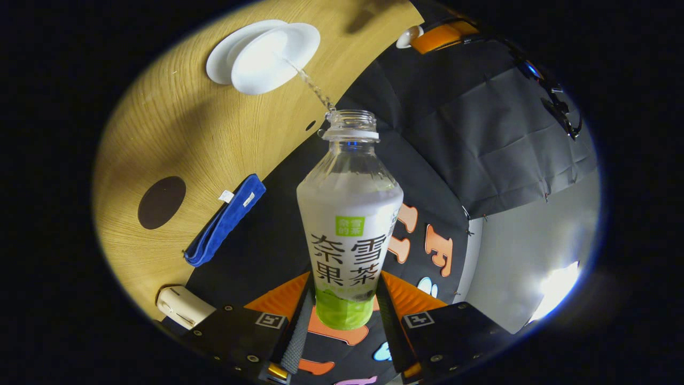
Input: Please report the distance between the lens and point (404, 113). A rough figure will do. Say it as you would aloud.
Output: Twenty-seven inches
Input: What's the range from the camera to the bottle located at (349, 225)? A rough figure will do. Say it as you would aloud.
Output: Three inches
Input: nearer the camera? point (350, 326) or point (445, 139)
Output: Point (350, 326)
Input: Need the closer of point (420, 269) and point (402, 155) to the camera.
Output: Point (420, 269)
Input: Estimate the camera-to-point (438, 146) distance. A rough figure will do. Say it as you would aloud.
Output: Thirty inches
